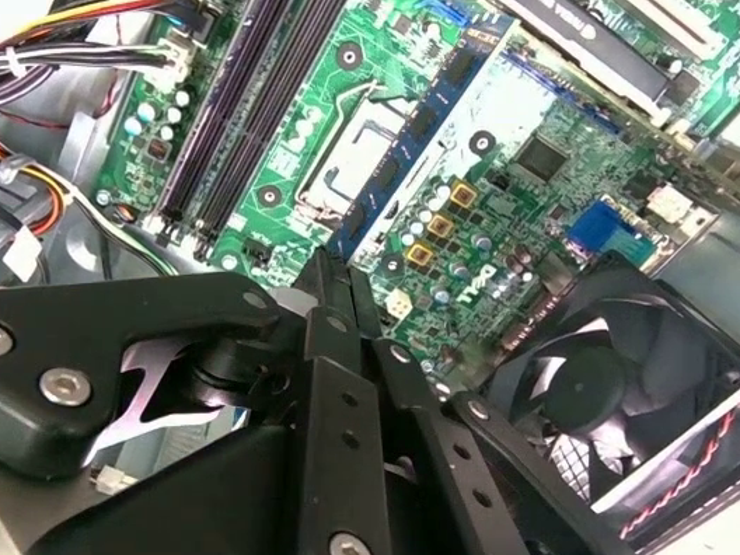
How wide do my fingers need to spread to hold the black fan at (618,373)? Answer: It's about 7.6 cm across.
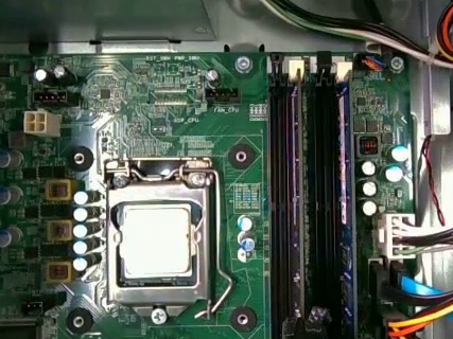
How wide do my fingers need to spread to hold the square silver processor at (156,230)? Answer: It's about 3.2 cm across.
